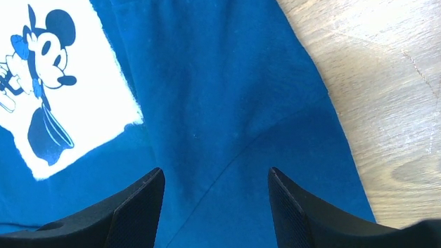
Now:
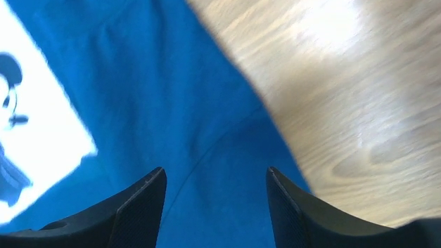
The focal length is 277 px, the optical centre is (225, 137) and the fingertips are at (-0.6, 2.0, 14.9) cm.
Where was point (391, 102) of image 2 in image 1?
out of view
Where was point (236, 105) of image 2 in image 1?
[298, 91]
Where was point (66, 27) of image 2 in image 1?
out of view
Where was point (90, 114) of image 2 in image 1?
[141, 83]
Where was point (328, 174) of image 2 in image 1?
[386, 176]
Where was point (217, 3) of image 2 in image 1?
out of view
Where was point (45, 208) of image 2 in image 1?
[83, 170]
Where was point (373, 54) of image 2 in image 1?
out of view
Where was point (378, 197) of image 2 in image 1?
[438, 208]
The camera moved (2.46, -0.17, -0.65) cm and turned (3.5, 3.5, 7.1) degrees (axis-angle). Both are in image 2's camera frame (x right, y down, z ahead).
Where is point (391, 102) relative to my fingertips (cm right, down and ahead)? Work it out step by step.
Same point in image 1: out of view, so can't triangulate
Estimated depth ≈ 15.8 cm
Right of the camera = (x − centre x) × depth ÷ focal length = (391 − 225) × 15.8 ÷ 277 = 9.5 cm
Down from the camera = (y − centre y) × depth ÷ focal length = (102 − 137) × 15.8 ÷ 277 = -2.0 cm
Offset = (right, down, depth) − fingertips = (9.5, -2.0, 15.8) − (-0.6, 2.0, 14.9) = (10.1, -4.0, 0.9) cm
Between the fingers? no
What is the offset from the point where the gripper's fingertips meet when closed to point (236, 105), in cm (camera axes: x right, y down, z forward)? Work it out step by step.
Same point in image 1: (298, 91)
Lens distortion: small
Without the rotation = (298, 91) rotated by (-3.5, -3.5, -7.1) degrees = (275, 101)
Shift in x = 275 − 236 = 39 px
Pixels from centre = 275 − 225 = 50 px
Depth = (focal length × move right − pixels from centre × move ahead) ÷ shift = (277 × 2.46 − 50 × (-0.65)) ÷ 39 = (681.42 − (-32.5)) ÷ 39 = 713.92 ÷ 39 = 18.3 cm
Right of the camera = (x − centre x) × depth ÷ focal length = (236 − 225) × 18.3 ÷ 277 = 0.7 cm
Down from the camera = (y − centre y) × depth ÷ focal length = (105 − 137) × 18.3 ÷ 277 = -2.1 cm
Offset = (right, down, depth) − fingertips = (0.7, -2.1, 18.3) − (-0.6, 2.0, 14.9) = (1.3, -4.1, 3.4) cm
Between the fingers? no
